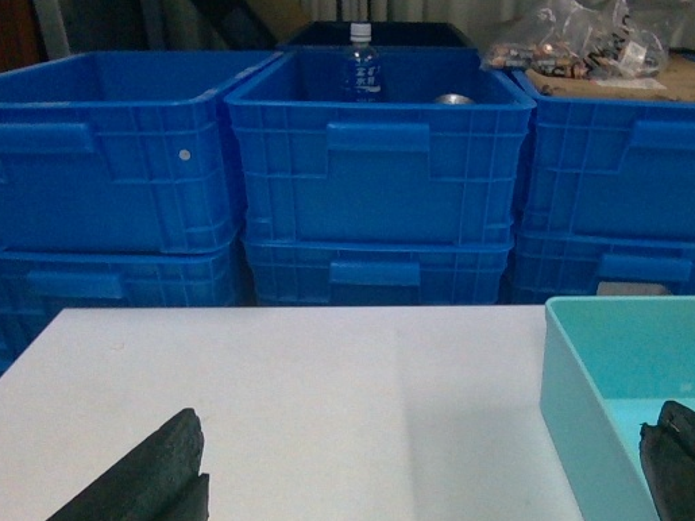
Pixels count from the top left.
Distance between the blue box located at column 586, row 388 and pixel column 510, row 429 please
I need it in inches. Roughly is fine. approx 5 inches
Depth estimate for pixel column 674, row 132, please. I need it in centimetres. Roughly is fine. Looks like 55 centimetres.
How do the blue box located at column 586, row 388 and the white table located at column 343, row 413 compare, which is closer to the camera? the blue box
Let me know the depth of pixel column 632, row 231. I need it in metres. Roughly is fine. 0.63 metres, roughly.
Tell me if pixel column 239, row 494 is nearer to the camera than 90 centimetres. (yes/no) Yes
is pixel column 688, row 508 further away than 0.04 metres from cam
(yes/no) Yes
